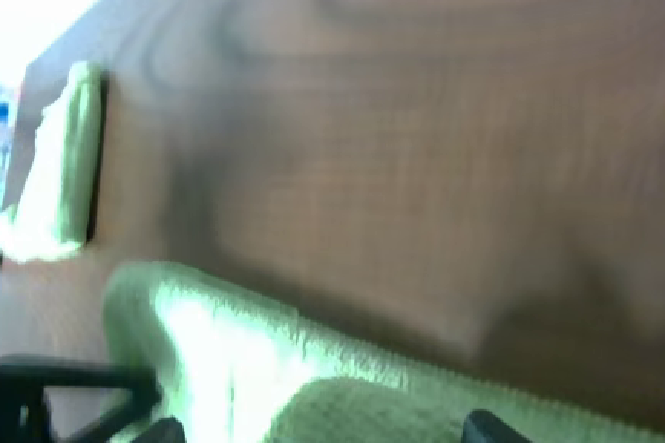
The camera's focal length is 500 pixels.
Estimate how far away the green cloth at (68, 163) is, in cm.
45.6
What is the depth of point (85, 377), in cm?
24.6
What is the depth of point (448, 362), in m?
0.14
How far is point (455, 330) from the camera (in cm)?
13.9
